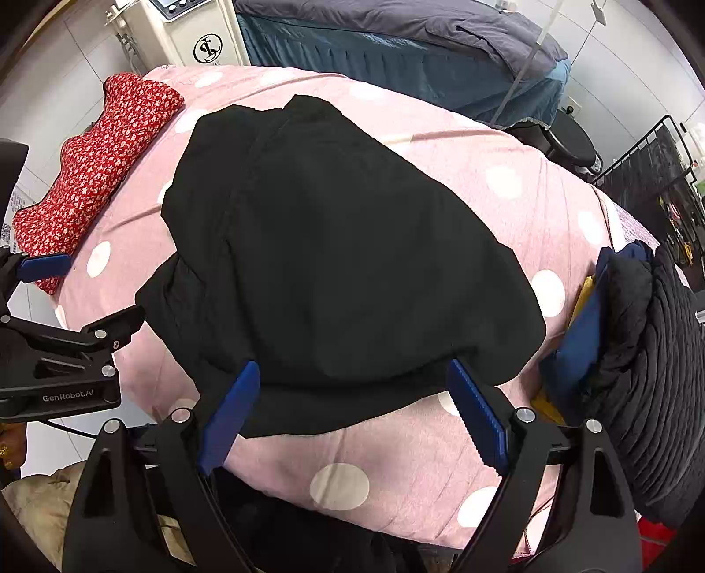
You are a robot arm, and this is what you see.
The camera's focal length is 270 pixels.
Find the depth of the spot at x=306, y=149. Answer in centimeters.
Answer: around 23.5cm
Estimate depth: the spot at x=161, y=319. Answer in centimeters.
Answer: around 26.3cm
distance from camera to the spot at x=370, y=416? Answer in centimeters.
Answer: around 27.4cm
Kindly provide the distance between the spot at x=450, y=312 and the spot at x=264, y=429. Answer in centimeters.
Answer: around 23.3cm
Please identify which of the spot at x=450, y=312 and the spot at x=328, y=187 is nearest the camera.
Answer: the spot at x=450, y=312
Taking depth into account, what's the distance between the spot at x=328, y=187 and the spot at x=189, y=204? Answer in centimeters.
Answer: around 18.5cm
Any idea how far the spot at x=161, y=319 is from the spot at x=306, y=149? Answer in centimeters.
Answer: around 25.4cm
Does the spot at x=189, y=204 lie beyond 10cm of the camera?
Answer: yes
